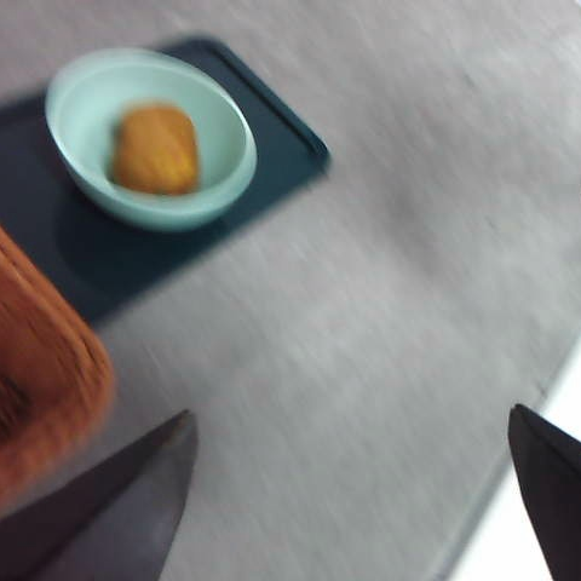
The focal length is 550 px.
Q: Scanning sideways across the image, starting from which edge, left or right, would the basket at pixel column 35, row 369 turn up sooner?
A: left
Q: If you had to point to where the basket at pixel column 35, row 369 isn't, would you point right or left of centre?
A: right
